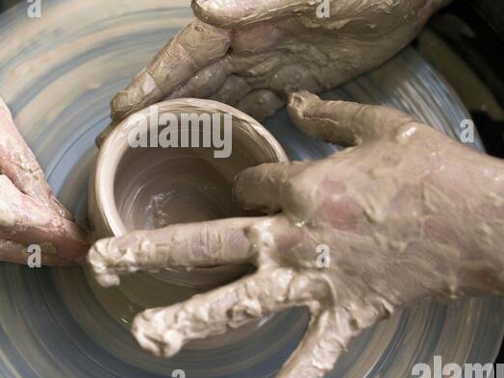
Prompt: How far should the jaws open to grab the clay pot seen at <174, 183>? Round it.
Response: Probably around 10 centimeters.

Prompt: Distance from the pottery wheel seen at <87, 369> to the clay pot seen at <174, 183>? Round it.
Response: Best guess: 10 centimeters.

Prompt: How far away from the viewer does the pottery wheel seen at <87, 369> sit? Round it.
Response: It's about 68 centimeters away.

